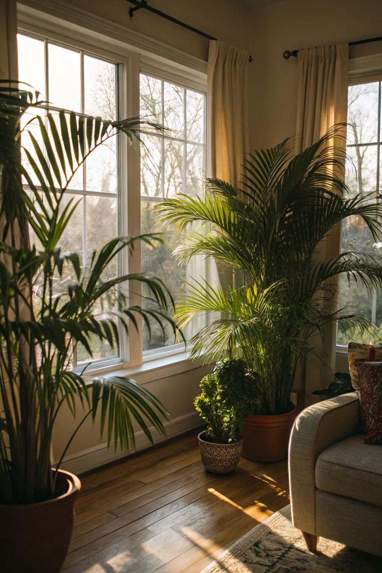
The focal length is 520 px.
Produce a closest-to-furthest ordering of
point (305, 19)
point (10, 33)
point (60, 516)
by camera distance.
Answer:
point (60, 516), point (10, 33), point (305, 19)

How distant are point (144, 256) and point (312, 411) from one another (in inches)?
62.1

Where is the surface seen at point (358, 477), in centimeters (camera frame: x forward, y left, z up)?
(202, -66, -75)

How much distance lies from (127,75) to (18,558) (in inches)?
102

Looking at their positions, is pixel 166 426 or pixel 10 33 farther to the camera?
pixel 166 426

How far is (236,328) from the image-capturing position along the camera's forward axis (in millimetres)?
2781

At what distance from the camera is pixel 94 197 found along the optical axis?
301 centimetres

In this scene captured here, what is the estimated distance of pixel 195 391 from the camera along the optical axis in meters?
3.69

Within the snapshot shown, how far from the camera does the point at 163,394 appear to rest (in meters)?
3.41

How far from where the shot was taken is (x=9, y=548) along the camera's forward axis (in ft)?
5.82

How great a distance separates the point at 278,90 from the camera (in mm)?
3908

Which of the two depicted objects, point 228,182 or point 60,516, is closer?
point 60,516

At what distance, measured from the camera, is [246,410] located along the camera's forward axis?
2.88m

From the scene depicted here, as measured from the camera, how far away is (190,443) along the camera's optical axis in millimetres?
3424

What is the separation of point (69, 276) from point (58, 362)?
3.43 ft

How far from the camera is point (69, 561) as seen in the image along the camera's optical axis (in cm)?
211

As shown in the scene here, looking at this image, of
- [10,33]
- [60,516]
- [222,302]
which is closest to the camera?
[60,516]

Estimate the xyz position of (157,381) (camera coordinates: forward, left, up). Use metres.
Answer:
(3.34, 0.22, -0.61)

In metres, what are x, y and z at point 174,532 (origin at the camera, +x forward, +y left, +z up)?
(2.33, 0.08, -1.11)

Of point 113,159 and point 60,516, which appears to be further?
point 113,159

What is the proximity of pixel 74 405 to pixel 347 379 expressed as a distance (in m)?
1.89

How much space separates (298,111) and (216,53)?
0.70 m

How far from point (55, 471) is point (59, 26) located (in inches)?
86.8
